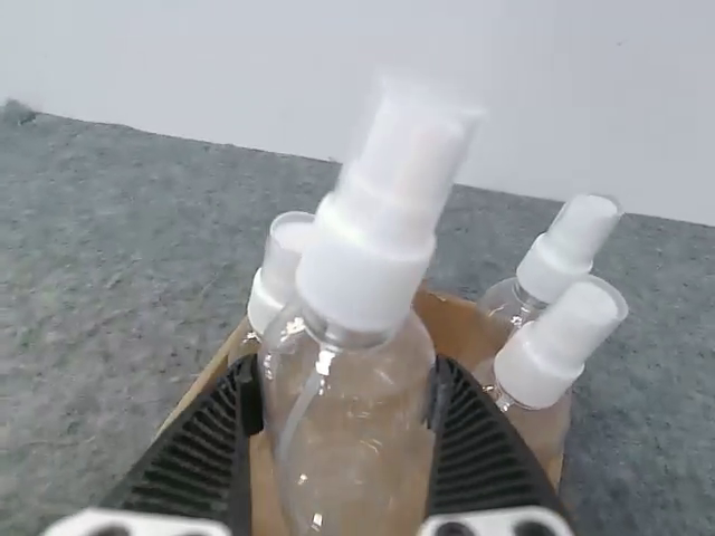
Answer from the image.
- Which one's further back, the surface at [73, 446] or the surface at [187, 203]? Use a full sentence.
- Out of the surface at [73, 446] and the surface at [187, 203], the one further from the camera is the surface at [187, 203].
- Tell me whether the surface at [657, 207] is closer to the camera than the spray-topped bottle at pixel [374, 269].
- No
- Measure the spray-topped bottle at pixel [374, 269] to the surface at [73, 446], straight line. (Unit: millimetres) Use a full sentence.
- The real-world distance between the spray-topped bottle at pixel [374, 269] and the surface at [73, 446] is approximately 244 millimetres.
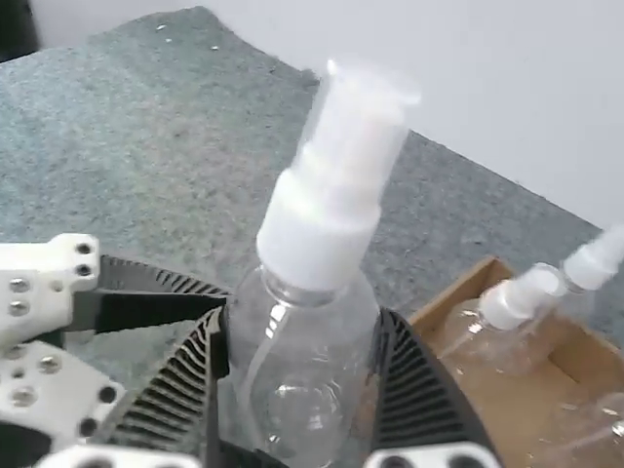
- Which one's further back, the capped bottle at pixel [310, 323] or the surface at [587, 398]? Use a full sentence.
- Out of the capped bottle at pixel [310, 323] and the surface at [587, 398], the one further from the camera is the surface at [587, 398].
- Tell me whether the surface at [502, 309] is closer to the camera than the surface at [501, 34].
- Yes
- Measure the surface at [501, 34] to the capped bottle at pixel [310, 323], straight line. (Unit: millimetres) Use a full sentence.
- The real-world distance between the surface at [501, 34] and the capped bottle at pixel [310, 323] is approximately 438 millimetres.
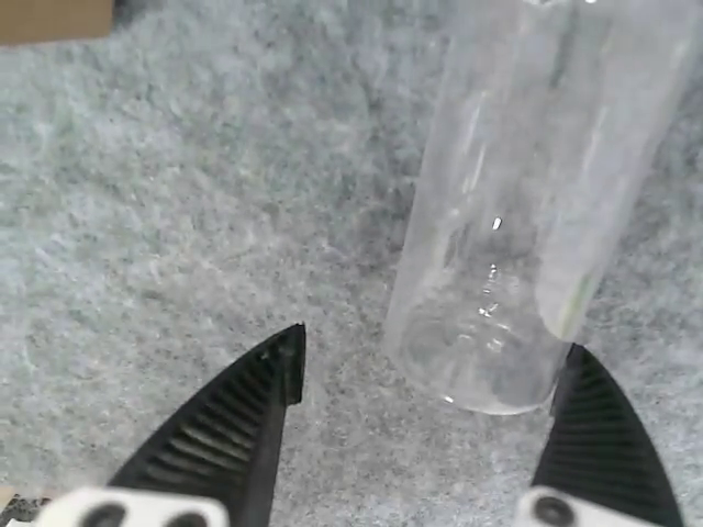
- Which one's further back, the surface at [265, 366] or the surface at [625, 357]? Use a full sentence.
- Out of the surface at [265, 366] and the surface at [625, 357], the one further from the camera is the surface at [625, 357].
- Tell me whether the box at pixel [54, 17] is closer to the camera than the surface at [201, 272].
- Yes
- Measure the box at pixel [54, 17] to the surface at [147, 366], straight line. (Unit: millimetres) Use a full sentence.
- The real-world distance between the box at pixel [54, 17] and the surface at [147, 366] is approximately 100 millimetres.
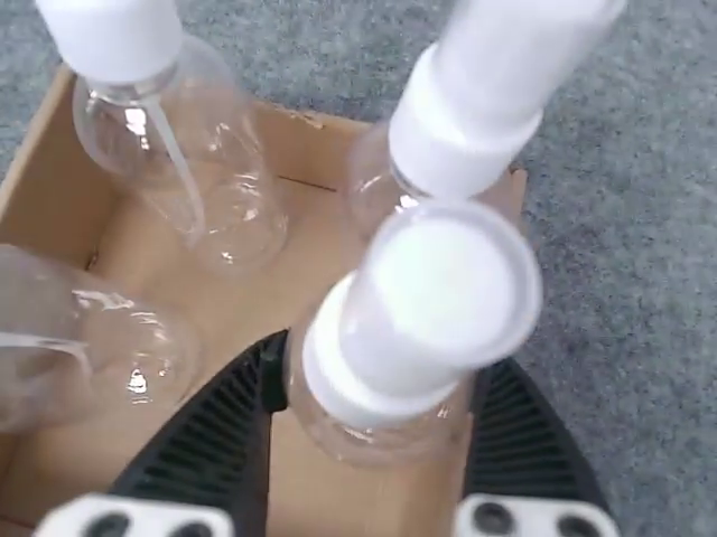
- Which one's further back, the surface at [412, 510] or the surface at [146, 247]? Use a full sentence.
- Out of the surface at [412, 510] and the surface at [146, 247], the one further from the camera is the surface at [146, 247].
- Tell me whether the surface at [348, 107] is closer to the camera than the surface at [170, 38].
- No
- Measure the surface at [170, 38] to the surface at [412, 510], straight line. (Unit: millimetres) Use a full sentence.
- The real-world distance between the surface at [170, 38] and the surface at [412, 510] is approximately 163 millimetres.
